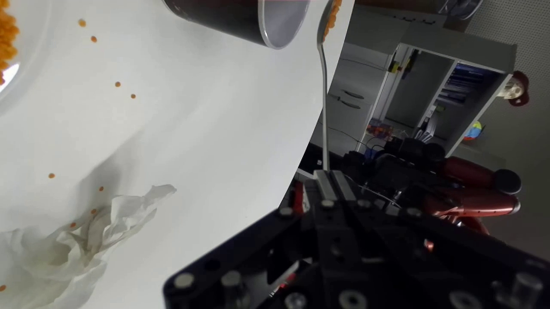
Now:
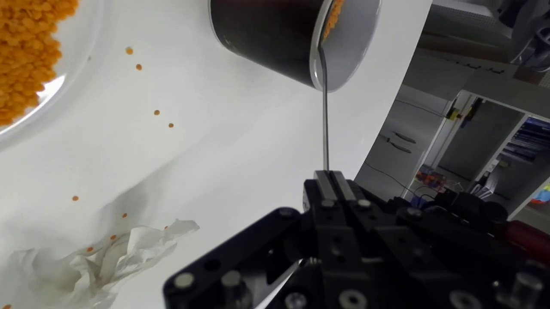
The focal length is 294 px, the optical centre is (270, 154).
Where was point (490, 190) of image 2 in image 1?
[430, 134]
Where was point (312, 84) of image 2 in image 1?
[262, 42]
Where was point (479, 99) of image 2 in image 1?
[416, 51]
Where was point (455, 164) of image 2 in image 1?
[399, 114]
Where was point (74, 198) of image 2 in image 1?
[51, 175]
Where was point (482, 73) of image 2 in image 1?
[416, 25]
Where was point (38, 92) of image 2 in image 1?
[3, 71]
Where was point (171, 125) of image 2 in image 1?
[133, 96]
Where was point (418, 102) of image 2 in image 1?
[362, 59]
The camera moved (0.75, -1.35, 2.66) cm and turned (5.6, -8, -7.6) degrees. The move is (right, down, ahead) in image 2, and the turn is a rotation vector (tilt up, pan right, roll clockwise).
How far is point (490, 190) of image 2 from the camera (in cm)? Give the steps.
Same point in image 1: (430, 134)
Lens distortion: small
Corrected for the turn = (430, 134) rotated by (-5.6, 8, 7.6) degrees = (488, 188)
Parallax in x = 488 - 490 = -2 px, too small to triangulate
Depth by eye ≈ 232.6 cm
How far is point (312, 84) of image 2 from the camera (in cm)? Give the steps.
Same point in image 1: (262, 42)
Lens distortion: small
Corrected for the turn = (262, 42) rotated by (-5.6, 8, 7.6) degrees = (315, 76)
Parallax in y = 76 - 84 = -8 px, too small to triangulate
Depth by eye ≈ 20.4 cm
